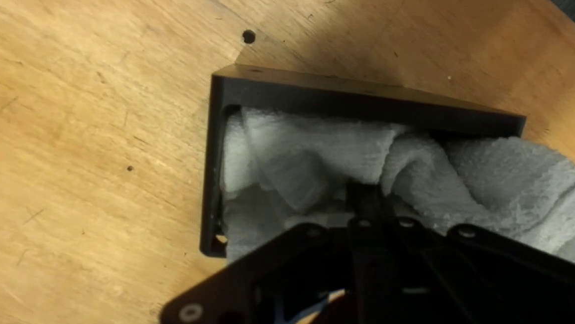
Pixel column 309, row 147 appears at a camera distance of 167 mm.
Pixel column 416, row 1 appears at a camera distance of 262 mm.
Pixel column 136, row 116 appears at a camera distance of 271 mm.
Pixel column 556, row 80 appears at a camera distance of 286 mm.
